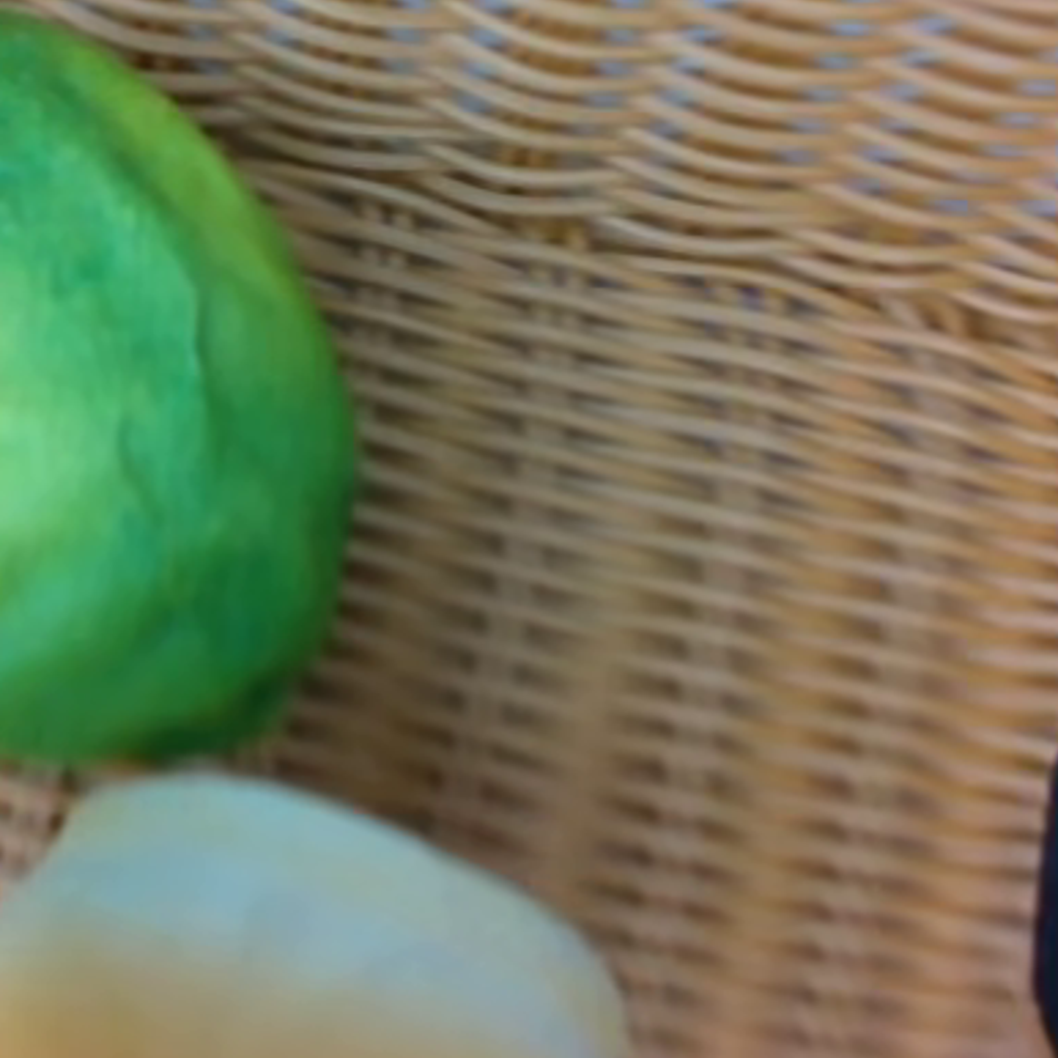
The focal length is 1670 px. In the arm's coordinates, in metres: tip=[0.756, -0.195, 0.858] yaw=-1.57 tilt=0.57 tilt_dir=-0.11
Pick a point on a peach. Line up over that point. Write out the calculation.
Peach: at (272, 927)
Spot straight below the gripper: (334, 800)
Gap right in the image ≈ -0.006 m
Gap up in the image ≈ -0.011 m
Image right, in the arm's axes = (cos(yaw), sin(yaw)) = (cos(-1.57), sin(-1.57)) = (0.001, -1.000)
Image up, in the arm's axes = (-sin(yaw), cos(yaw)) = (1.000, 0.001)
Move = gap right × image right + gap up × image up = -0.006 × (0.001, -1.000) + (-0.011) × (1.000, 0.001) = (-0.011, 0.006) m
Target = tip + move = (0.756, -0.195) + (-0.011, 0.006) = (0.745, -0.189) m
Length of the move = √((-0.011)² + 0.006²) = 0.013 m
Lined up already (within 0.02 m)? 0.013 < 0.02, so yes
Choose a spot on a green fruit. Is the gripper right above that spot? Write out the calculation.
Green fruit: at (26, 382)
Spot straight below the gripper: (334, 800)
Gap right in the image ≈ -0.031 m
Gap up in the image ≈ 0.041 m
Image right, in the arm's axes = (cos(yaw), sin(yaw)) = (cos(-1.57), sin(-1.57)) = (0.001, -1.000)
Image up, in the arm's axes = (-sin(yaw), cos(yaw)) = (1.000, 0.001)
Move = gap right × image right + gap up × image up = -0.031 × (0.001, -1.000) + 0.041 × (1.000, 0.001) = (0.041, 0.031) m
Target = tip + move = (0.756, -0.195) + (0.041, 0.031) = (0.797, -0.164) m
Length of the move = √(0.041² + 0.031²) = 0.051 m
Lined up (within 0.02 m)? 0.051 ≥ 0.02, so no
